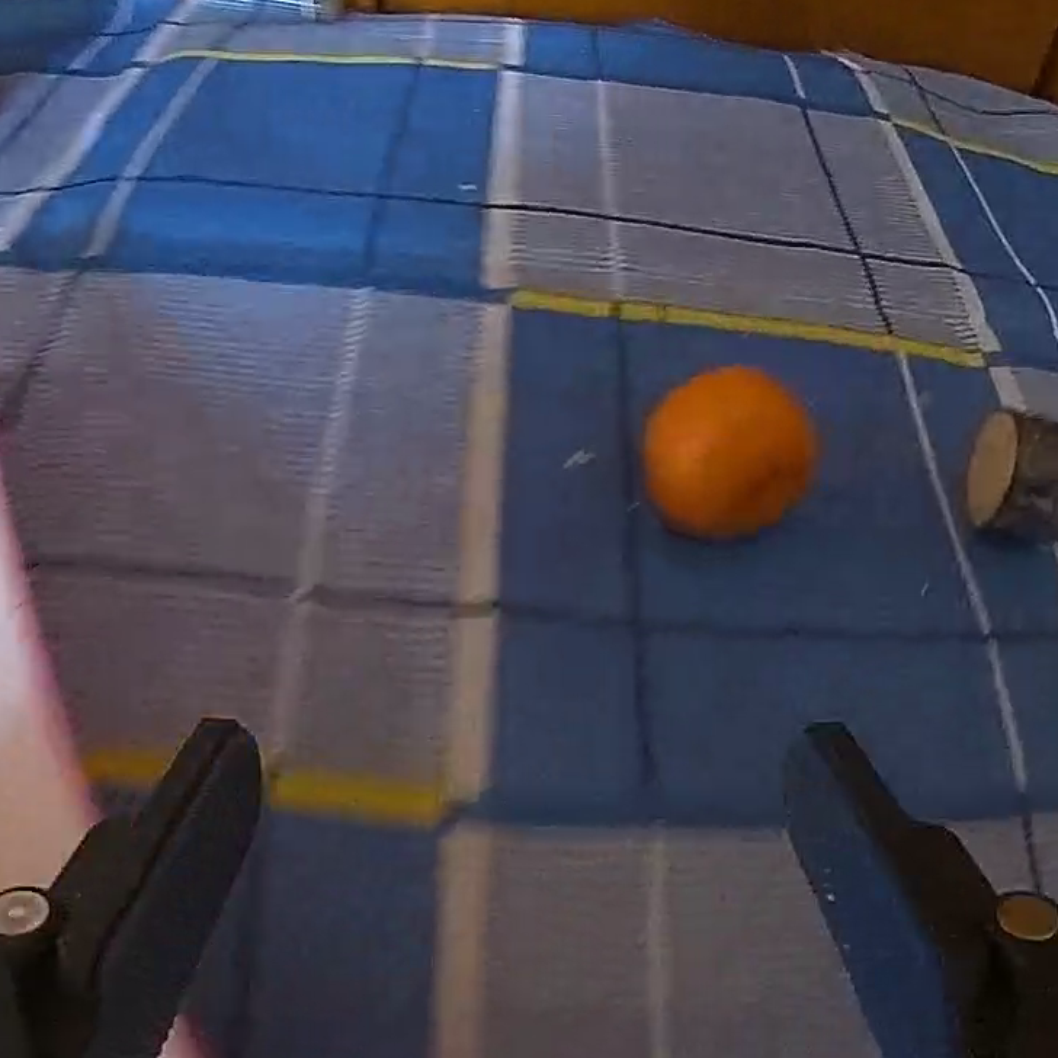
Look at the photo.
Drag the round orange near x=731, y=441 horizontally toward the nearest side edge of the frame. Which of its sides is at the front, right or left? right
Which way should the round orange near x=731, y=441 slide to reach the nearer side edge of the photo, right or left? right
